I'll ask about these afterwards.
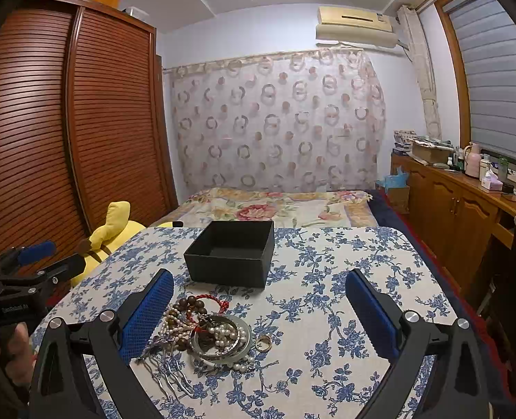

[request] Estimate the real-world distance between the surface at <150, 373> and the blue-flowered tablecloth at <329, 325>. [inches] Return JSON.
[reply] {"result_in": 9.2}
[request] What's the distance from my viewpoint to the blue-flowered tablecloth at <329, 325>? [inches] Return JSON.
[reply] {"result_in": 9.2}
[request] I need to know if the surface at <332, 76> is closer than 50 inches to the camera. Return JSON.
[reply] {"result": false}
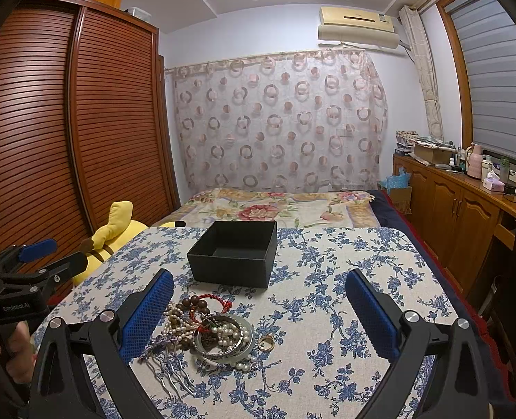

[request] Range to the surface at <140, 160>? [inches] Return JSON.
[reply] {"result_in": 45.0}
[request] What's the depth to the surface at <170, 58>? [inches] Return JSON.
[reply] {"result_in": 76.9}
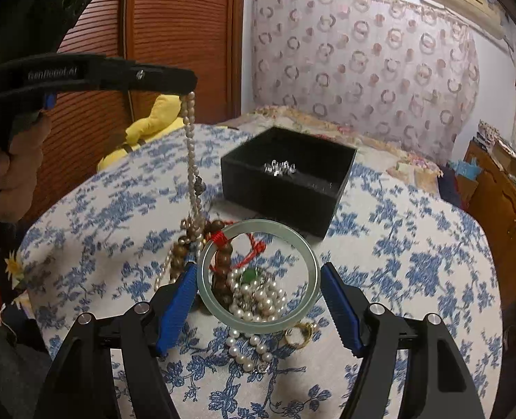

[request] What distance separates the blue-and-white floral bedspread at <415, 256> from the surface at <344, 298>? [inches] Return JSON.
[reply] {"result_in": 7.4}
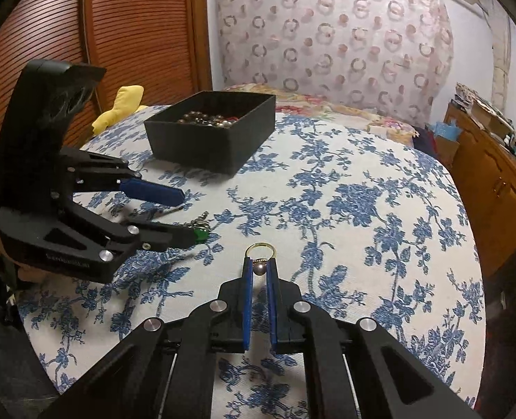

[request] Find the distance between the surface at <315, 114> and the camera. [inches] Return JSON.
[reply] {"result_in": 42.9}
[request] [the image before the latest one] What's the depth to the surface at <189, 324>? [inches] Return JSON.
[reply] {"result_in": 5.8}
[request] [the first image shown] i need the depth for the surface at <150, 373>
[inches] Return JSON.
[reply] {"result_in": 6.8}
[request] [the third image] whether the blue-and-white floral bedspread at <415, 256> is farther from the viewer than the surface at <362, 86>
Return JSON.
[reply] {"result": false}
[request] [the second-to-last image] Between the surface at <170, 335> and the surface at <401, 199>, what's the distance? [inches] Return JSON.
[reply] {"result_in": 13.3}
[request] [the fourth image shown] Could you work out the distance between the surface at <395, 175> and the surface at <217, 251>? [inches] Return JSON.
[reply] {"result_in": 9.0}
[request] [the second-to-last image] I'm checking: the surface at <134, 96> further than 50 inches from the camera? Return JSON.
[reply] {"result": false}
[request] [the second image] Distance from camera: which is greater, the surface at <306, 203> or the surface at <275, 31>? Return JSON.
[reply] {"result": "surface at <275, 31>"}
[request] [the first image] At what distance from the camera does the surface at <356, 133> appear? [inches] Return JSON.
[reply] {"result_in": 75.7}
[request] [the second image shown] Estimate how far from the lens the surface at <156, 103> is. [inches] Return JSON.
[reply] {"result_in": 48.1}
